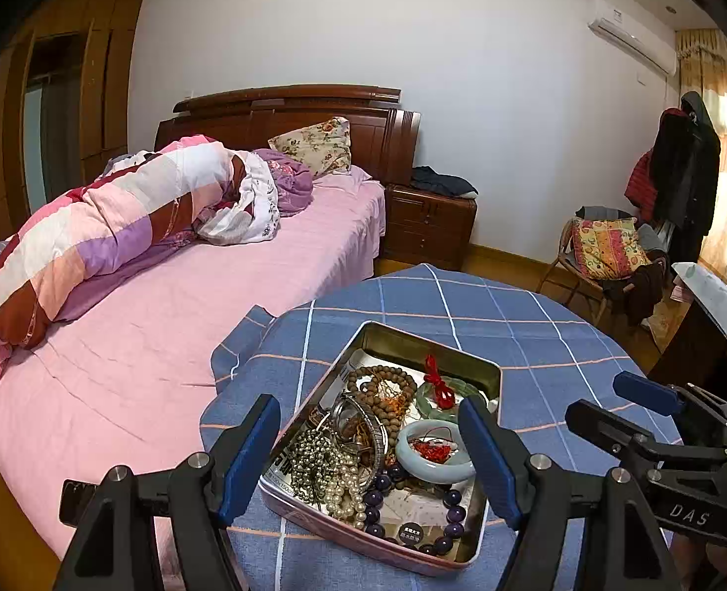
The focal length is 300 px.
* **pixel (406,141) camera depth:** 1.633 metres
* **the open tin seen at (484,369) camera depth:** 0.281 metres
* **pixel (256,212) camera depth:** 0.916 metres
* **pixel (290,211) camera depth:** 1.131 metres
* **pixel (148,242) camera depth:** 0.675 metres
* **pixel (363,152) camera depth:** 1.697 metres
